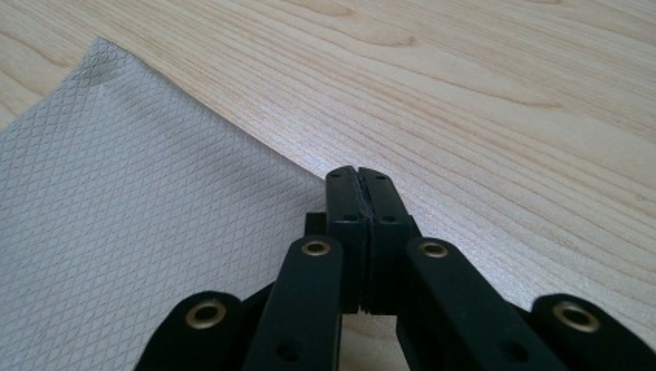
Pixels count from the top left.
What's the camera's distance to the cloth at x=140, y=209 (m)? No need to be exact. It's 0.12 m away.
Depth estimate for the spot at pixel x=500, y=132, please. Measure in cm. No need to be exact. That's 13 cm.
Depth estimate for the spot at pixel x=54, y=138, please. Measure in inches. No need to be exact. I'd say 5 in.
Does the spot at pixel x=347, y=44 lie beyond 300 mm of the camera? no
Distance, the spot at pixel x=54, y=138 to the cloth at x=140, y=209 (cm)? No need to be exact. About 5 cm.
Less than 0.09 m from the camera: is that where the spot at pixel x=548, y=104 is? no
